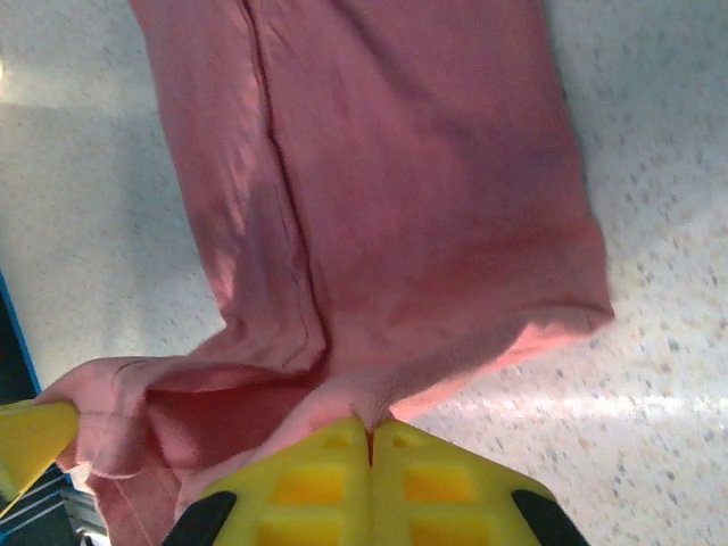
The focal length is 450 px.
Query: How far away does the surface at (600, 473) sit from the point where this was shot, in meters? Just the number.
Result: 0.199
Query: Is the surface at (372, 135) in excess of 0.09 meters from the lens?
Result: yes
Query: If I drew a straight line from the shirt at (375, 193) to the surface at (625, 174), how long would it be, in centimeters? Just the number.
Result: 11.2
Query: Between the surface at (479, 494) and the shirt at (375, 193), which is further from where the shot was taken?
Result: shirt at (375, 193)
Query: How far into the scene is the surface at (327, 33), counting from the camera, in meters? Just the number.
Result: 0.227
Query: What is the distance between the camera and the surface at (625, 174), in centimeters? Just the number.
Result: 17.0
